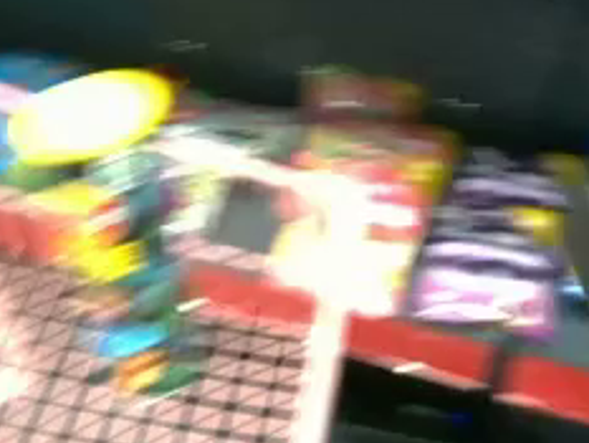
the can seen at column 115, row 249 camera depth = 449 mm
the can seen at column 115, row 249 → the spot at pixel column 388, row 277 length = 348 mm
the spot at pixel column 193, row 29-the spot at pixel column 388, row 277 closer to camera = The spot at pixel column 388, row 277
